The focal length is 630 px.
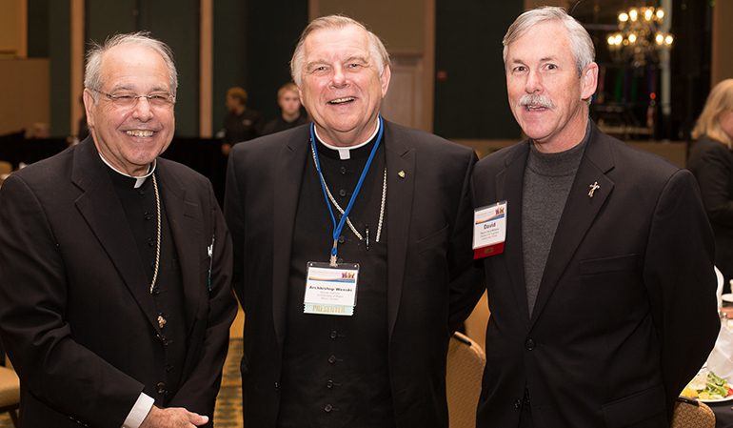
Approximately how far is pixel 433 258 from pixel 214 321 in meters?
0.76

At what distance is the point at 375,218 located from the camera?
7.19ft

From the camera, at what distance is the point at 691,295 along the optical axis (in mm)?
1802

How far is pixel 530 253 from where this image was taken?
192 cm

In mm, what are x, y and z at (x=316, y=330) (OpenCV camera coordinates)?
(-169, 392, 2121)

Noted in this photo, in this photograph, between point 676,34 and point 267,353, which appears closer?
point 267,353

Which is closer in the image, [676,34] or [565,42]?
[565,42]

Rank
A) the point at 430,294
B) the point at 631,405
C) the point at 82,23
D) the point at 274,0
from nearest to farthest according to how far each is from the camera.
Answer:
1. the point at 631,405
2. the point at 430,294
3. the point at 82,23
4. the point at 274,0

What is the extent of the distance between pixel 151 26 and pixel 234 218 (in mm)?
9129

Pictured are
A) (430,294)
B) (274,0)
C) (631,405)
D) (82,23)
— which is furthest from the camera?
(274,0)

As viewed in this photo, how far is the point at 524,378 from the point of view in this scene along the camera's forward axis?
6.11 feet

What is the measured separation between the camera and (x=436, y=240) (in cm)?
212

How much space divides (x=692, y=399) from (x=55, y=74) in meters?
11.3

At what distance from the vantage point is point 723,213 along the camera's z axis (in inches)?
165

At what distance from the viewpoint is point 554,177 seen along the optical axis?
1945mm

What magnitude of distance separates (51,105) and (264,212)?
10.3m

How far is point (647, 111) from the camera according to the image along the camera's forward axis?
42.3ft

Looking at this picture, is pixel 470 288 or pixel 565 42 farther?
pixel 470 288

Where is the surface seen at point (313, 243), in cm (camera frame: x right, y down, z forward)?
(-18, 10, 218)

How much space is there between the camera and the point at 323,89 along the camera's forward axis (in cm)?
214

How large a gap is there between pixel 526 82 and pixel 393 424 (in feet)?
3.92

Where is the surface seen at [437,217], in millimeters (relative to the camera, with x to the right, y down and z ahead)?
(242, 13, 2146)

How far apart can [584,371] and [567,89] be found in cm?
82
